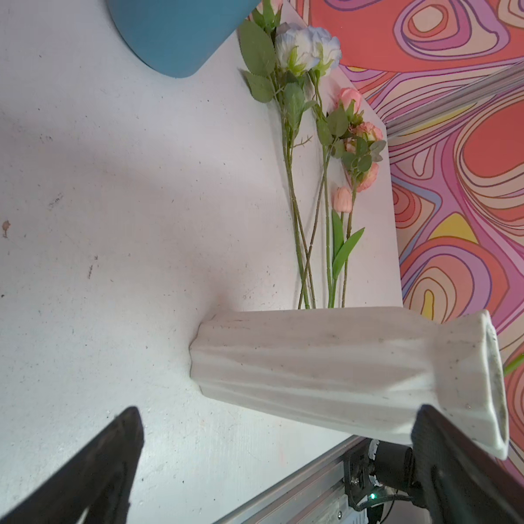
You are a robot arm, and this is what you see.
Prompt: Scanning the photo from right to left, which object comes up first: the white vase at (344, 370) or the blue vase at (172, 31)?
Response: the white vase

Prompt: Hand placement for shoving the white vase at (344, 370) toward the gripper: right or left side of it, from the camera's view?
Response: right

